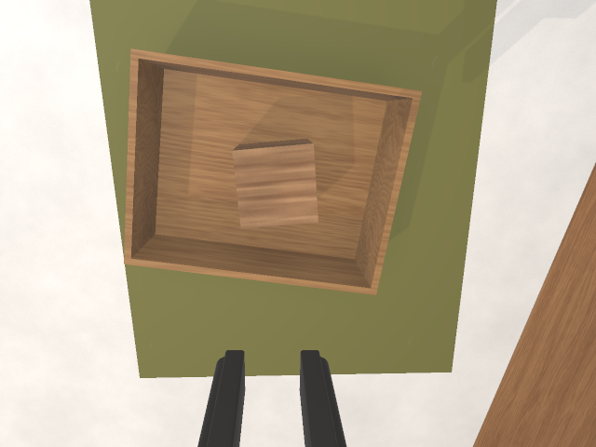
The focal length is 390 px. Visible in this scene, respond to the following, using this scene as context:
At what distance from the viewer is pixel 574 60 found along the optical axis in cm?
27.0

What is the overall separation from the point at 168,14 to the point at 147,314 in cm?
21.7

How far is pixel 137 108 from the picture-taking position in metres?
0.211

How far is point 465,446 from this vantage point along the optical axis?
13.98 inches

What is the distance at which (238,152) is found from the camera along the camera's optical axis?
0.223 m

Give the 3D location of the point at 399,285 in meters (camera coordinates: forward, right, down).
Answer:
(0.308, 0.078, 0.048)

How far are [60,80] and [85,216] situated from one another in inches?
3.72

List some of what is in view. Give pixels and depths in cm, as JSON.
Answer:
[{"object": "bin", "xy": [200, 179], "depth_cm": 27.2}, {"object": "block", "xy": [276, 182], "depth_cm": 22.9}]

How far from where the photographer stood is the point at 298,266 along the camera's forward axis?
0.865 feet

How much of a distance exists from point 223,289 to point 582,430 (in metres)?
1.450

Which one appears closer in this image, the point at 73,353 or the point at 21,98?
the point at 21,98

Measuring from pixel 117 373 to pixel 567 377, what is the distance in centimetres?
132.4

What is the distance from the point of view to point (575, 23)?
26.4cm

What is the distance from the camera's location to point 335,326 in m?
0.314

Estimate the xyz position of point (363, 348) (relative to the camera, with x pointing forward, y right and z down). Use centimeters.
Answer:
(32.1, 5.3, 10.3)

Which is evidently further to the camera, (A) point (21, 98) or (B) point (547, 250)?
(B) point (547, 250)

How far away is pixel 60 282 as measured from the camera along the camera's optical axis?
290mm
